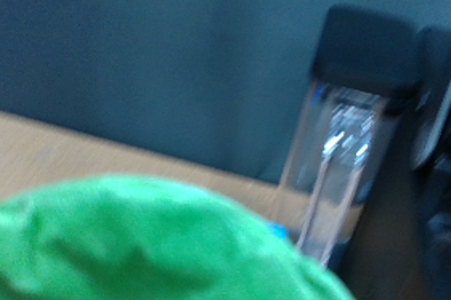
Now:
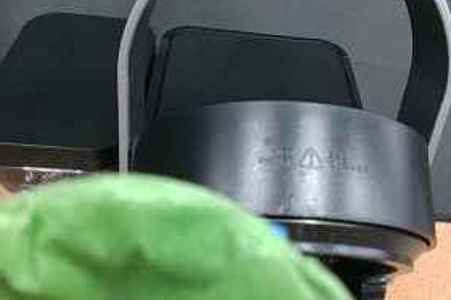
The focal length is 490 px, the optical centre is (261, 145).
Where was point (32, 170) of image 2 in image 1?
[354, 93]
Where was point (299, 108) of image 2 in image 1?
out of view
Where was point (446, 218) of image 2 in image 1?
out of view
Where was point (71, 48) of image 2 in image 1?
[364, 27]
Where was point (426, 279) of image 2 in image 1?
out of view
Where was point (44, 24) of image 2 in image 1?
[341, 12]
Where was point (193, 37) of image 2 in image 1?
[444, 33]
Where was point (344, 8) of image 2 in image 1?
out of view
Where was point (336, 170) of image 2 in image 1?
out of view
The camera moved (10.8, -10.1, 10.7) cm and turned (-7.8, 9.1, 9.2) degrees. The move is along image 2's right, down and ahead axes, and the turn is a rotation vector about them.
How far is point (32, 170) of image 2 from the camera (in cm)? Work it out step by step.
In image 1: (354, 93)
Lens distortion: small
Without the rotation = (354, 93) rotated by (7.8, -9.1, -9.2) degrees = (262, 17)
Shift in x = 262 − 32 = 230 px
Pixels from centre = 262 − 261 = 1 px
Depth = (focal length × move right − pixels from centre × move ahead) ÷ shift = (490 × 10.8 − 1 × 10.7) ÷ 230 = (5292 − 10.7) ÷ 230 = 5281.3 ÷ 230 = 23.0 cm
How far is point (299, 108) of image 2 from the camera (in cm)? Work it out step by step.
In image 1: out of view, so can't triangulate
Estimated depth ≈ 13.6 cm
